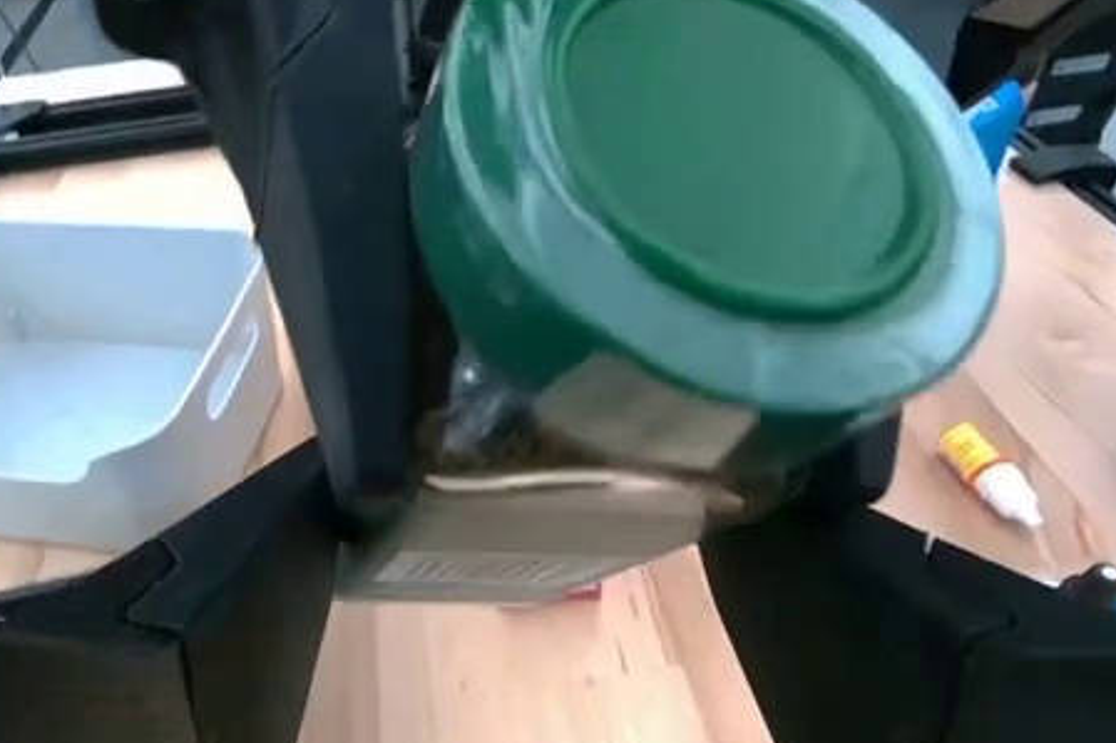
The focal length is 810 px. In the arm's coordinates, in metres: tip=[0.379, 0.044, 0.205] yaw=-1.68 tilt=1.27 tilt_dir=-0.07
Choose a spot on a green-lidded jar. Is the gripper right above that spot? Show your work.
Green-lidded jar: at (704, 197)
Going straight down, the gripper lands: below the image
Offset right in the image ≈ 0.014 m
Offset up in the image ≈ -0.022 m (measured in the arm's xy plane; from this camera angle, the point appears above the landing spot)
Image right, in the arm's axes = (cos(yaw), sin(yaw)) = (cos(-1.68), sin(-1.68)) = (-0.109, -0.994)
Image up, in the arm's axes = (-sin(yaw), cos(yaw)) = (0.994, -0.109)
Move = offset right × image right + offset up × image up = 0.014 × (-0.109, -0.994) + (-0.022) × (0.994, -0.109) = (-0.023, -0.012) m
Goal = tip + move = (0.379, 0.044) + (-0.023, -0.012) = (0.356, 0.032) m
Distance to move = √((-0.023)² + (-0.012)²) = 0.026 m
Lined up (within 0.02 m)? 0.026 ≥ 0.02, so no
